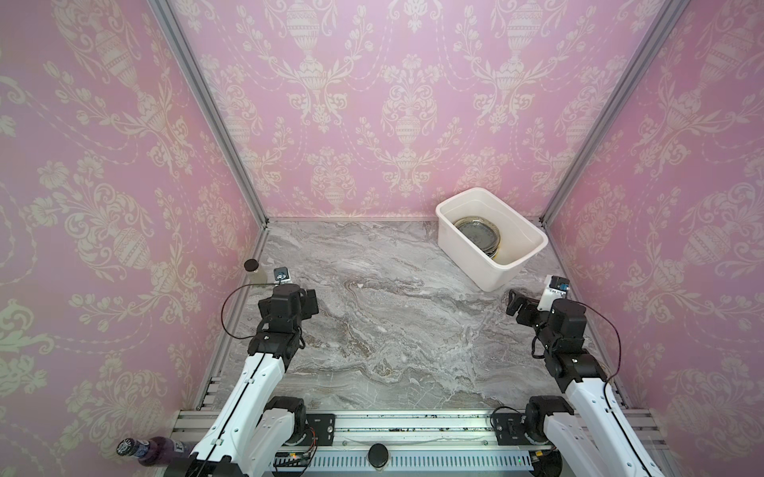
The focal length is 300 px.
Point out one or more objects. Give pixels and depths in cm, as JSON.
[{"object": "clear glass oval plate", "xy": [486, 235], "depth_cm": 111.5}, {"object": "white plastic bin", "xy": [519, 237], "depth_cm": 101.1}]
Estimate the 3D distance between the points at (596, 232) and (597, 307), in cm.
24.7
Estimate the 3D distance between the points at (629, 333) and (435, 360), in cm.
55.9
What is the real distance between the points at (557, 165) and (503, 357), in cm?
71.0
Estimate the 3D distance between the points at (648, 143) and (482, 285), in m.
0.603
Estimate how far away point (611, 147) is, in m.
0.923
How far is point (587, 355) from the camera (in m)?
0.585
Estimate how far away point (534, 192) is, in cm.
117.1
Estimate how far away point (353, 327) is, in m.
0.936
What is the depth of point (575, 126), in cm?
95.5
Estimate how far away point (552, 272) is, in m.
1.077
